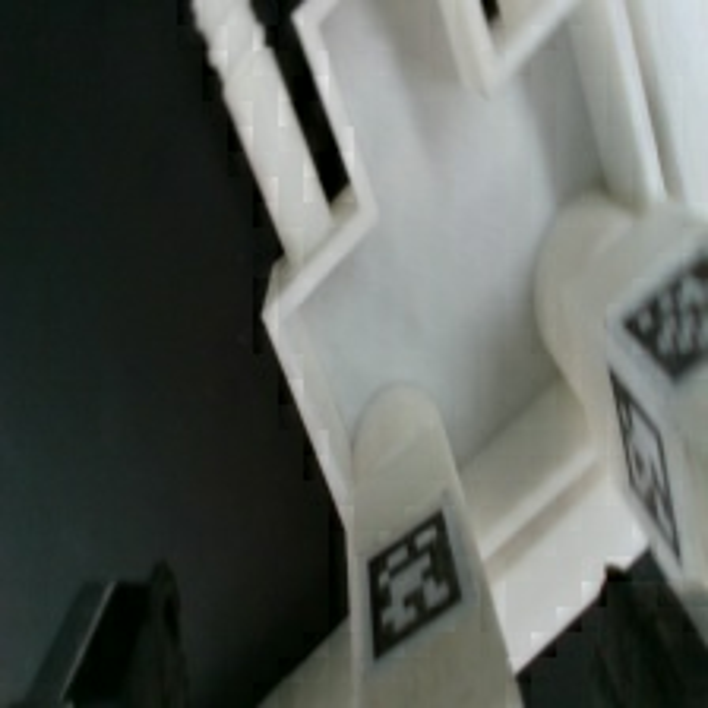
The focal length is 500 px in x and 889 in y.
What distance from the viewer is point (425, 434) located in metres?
0.144

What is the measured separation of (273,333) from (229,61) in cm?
4.1

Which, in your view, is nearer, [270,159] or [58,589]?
[270,159]

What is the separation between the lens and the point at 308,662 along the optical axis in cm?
18.4

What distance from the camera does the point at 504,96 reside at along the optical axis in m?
0.152

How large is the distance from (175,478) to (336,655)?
6.5cm

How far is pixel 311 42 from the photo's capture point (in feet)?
0.397

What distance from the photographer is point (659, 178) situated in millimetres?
135

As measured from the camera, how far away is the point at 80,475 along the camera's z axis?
169 mm

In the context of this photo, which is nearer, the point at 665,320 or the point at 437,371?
the point at 665,320

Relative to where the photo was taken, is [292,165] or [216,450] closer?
[292,165]

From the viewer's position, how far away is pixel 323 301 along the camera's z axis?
6.34 inches

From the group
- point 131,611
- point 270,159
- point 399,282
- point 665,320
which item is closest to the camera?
point 131,611

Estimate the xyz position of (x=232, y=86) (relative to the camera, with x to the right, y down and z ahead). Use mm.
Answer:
(-33, -39, 131)

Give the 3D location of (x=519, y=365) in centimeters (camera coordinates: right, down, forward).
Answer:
(5.4, 0.3, 16.9)

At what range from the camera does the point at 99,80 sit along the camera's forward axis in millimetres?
146

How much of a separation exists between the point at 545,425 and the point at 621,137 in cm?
5.3

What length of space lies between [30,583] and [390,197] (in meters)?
0.147

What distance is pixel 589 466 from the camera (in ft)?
0.485

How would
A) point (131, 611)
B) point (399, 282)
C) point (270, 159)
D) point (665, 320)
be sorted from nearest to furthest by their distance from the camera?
point (131, 611)
point (665, 320)
point (270, 159)
point (399, 282)

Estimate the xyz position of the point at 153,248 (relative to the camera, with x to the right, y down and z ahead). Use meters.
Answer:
(-0.064, -0.018, 0.156)

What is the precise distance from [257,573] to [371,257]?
0.077 meters
